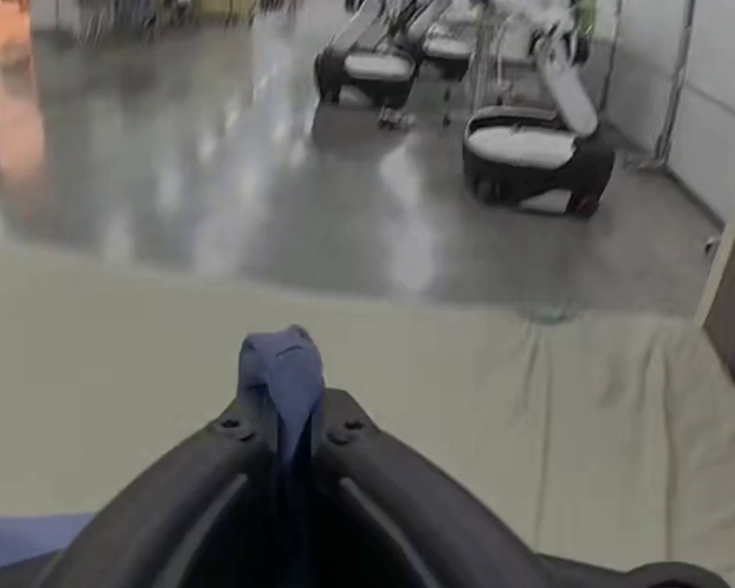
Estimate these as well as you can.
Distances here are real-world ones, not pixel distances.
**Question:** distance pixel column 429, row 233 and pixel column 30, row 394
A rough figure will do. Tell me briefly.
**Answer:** It's about 1.76m.

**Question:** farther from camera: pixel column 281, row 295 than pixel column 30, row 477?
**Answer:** yes

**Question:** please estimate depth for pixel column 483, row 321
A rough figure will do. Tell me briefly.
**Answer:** The camera is 0.96m from pixel column 483, row 321.

